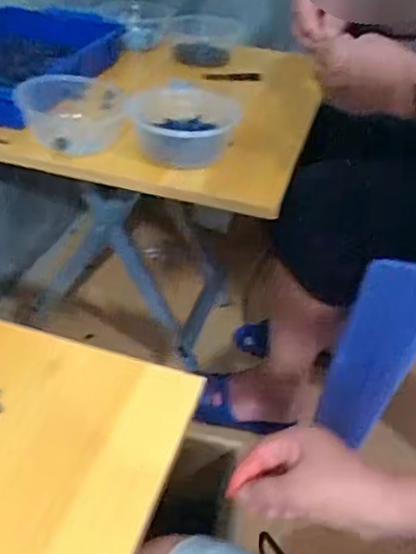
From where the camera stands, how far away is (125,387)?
1.368 feet

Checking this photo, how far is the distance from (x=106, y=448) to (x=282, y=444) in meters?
0.13

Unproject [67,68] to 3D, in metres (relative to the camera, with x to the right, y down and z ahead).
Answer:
(-0.199, -0.294, 0.831)

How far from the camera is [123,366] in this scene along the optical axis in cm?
43.2

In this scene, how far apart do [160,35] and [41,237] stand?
0.42 meters

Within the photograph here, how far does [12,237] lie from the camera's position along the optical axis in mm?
1066

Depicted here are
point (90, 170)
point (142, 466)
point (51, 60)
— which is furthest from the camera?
point (51, 60)

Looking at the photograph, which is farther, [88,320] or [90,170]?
[88,320]

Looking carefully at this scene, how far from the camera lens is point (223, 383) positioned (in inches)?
37.74

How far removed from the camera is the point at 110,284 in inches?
44.80

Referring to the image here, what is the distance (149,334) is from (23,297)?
258mm

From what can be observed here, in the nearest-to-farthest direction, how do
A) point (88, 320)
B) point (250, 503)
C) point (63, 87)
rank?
point (250, 503) → point (63, 87) → point (88, 320)

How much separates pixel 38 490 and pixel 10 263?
2.578 ft

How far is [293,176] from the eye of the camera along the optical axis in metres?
0.74

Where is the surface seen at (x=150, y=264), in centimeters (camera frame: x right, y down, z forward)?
(-12.2, -2.7, 123.3)

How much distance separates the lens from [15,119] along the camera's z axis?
692mm

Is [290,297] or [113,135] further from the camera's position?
[290,297]

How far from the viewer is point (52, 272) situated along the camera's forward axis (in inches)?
44.03

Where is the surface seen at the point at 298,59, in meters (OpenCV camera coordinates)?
(0.128, -0.309, 0.852)

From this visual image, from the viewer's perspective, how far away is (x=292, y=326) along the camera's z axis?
87.7 cm

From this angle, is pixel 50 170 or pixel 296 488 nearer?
pixel 296 488

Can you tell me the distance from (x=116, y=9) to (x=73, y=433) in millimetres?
668

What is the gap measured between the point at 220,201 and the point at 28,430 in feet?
1.12
